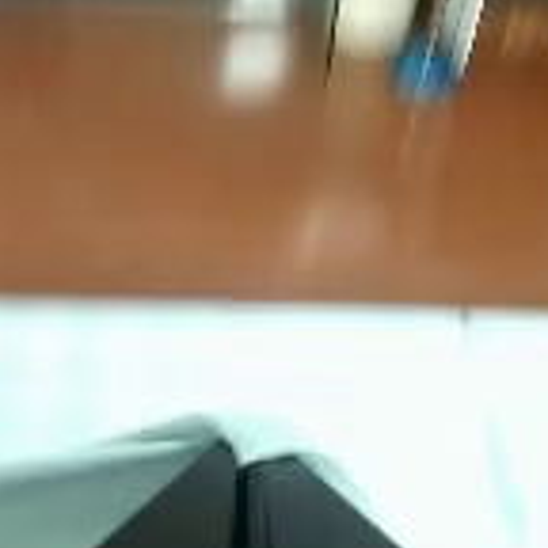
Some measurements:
Measured from the camera, pixel (279, 496) is 15.8 cm away.
Looking through the camera, pixel (329, 519) is about 14.5 cm away.
By my estimate, pixel (218, 466) is 17.4 cm from the camera.
The picture puts pixel (306, 511) at a depth of 14.9 cm.
